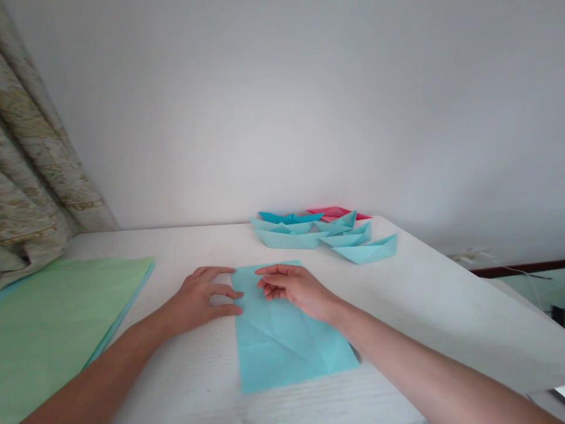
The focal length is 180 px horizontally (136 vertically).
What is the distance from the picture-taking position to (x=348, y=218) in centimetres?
54.5

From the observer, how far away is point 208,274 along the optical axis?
0.309 meters

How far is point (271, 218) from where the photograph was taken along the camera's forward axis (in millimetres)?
550

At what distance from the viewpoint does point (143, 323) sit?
222 mm

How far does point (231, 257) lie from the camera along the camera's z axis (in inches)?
16.12

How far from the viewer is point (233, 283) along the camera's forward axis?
13.65 inches

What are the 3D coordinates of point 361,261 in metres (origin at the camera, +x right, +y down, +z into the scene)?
(0.169, 0.142, 0.434)

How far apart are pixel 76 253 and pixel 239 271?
0.403 meters

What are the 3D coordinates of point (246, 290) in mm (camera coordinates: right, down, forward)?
(-66, 187, 332)

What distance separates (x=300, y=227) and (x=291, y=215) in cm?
8.4

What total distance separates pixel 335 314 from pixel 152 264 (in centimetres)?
36.1

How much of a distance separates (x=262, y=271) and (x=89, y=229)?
47.9cm

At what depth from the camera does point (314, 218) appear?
55.5 centimetres

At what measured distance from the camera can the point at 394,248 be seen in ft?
1.562

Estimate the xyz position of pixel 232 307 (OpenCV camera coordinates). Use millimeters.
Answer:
(-81, 199, 288)

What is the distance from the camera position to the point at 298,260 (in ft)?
1.372
